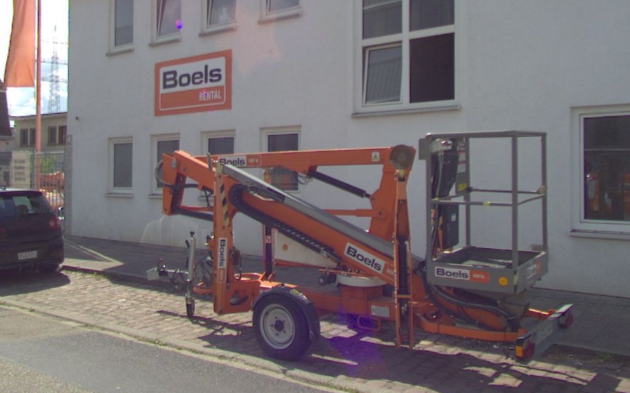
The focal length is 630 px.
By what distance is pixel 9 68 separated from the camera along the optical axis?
51.2 feet

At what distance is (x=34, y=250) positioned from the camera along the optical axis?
30.2 feet

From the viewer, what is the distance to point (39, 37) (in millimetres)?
15433

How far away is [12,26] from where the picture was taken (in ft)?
51.0

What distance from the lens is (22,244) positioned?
29.7ft

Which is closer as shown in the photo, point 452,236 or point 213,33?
point 452,236

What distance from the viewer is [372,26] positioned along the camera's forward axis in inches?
356

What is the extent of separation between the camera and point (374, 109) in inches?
354

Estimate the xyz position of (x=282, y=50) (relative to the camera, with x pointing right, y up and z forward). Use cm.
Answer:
(-52, 224, 989)

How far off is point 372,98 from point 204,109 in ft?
10.7

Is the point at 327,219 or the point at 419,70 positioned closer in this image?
the point at 327,219

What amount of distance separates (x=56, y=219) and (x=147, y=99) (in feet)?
10.3

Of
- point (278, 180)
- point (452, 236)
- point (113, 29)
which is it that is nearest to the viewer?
point (452, 236)

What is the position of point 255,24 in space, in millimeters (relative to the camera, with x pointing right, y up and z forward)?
(-975, 2735, 10208)

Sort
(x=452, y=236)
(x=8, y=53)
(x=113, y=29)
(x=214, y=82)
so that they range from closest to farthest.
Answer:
(x=452, y=236) < (x=214, y=82) < (x=113, y=29) < (x=8, y=53)

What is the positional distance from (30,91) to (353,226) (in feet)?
40.7

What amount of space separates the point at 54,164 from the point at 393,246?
10628mm

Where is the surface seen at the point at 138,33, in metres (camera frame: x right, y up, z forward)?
(-3.44, 3.10, 11.90)

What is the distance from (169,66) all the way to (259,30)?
216 cm

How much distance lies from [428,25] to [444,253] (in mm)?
3789

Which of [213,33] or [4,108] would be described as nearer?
[213,33]

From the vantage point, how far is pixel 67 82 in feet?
43.5

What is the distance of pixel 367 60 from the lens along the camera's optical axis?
30.4 ft
